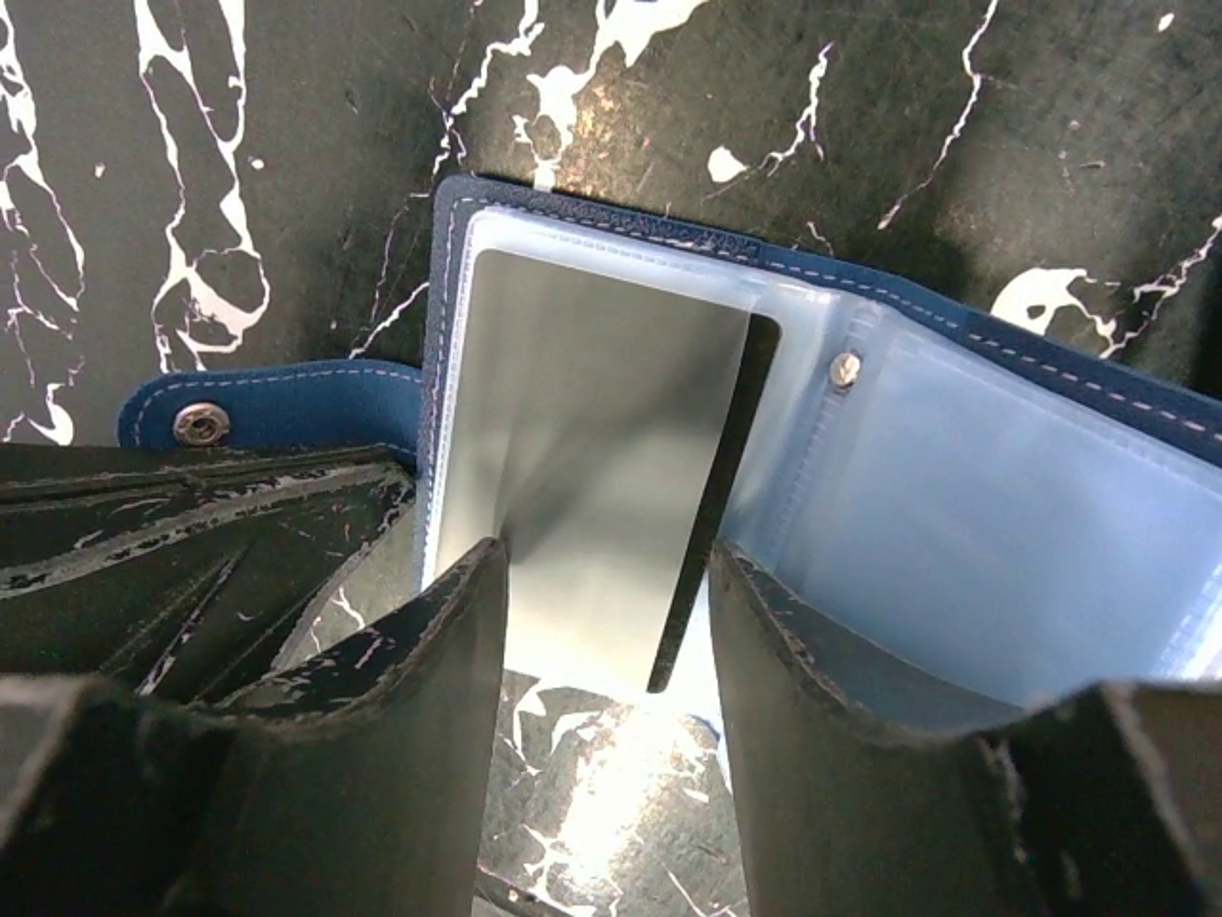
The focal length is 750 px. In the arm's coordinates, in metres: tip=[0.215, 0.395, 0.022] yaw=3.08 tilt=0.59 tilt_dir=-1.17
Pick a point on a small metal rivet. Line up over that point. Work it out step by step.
Small metal rivet: pixel (201, 425)
Where the gripper would land: (609, 564)
Error right in the image ≈ -0.073 m
Error up in the image ≈ 0.031 m
Image right, in the arm's axes = (cos(yaw), sin(yaw)) = (cos(3.08), sin(3.08)) = (-0.998, 0.062)
Image up, in the arm's axes = (-sin(yaw), cos(yaw)) = (-0.062, -0.998)
Move = error right * image right + error up * image up = -0.073 * (-0.998, 0.062) + 0.031 * (-0.062, -0.998) = (0.071, -0.035) m
New position = tip + move = (0.215, 0.395) + (0.071, -0.035) = (0.286, 0.360) m
Length of the move = sqrt(0.071^2 + (-0.035)^2) = 0.079 m
Lined up before the move (within 0.02 m)? 0.079 >= 0.02, so no
